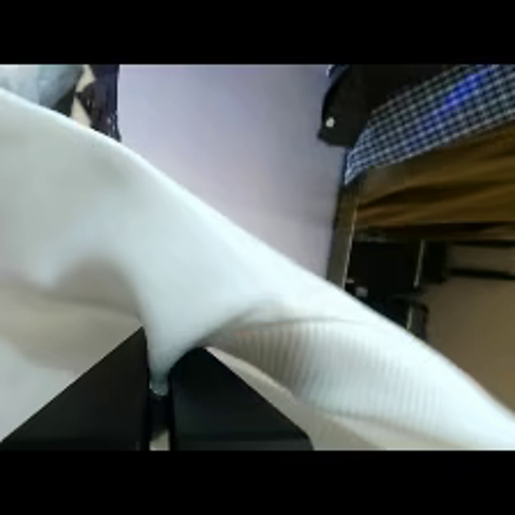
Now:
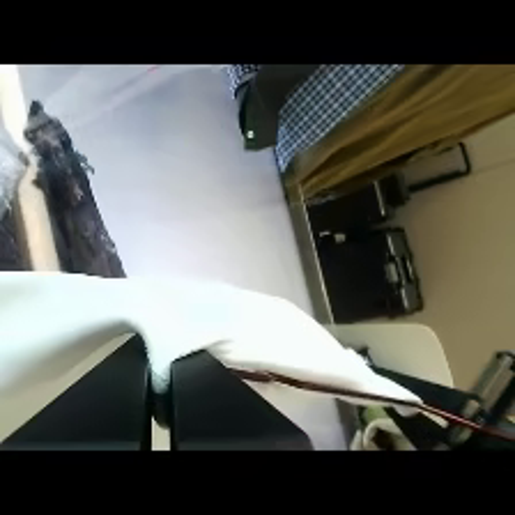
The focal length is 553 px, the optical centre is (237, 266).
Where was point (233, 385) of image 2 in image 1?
on the gripper
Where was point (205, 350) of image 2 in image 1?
moved
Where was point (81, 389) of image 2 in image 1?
on the gripper
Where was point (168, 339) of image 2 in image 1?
moved
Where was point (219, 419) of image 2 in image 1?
on the gripper
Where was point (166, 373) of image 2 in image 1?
moved
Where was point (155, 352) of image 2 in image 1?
moved
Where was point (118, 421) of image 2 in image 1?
on the gripper
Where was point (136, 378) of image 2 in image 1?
on the gripper
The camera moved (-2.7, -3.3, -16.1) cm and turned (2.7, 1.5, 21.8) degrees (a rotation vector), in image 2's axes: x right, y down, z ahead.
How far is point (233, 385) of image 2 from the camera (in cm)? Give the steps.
Match in image 1: it moves with the camera, so can't triangulate
Depth by eye ≈ 11.9 cm
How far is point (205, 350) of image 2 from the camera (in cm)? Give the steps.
Match in image 1: it moved, so can't triangulate
Depth by eye ≈ 14.1 cm
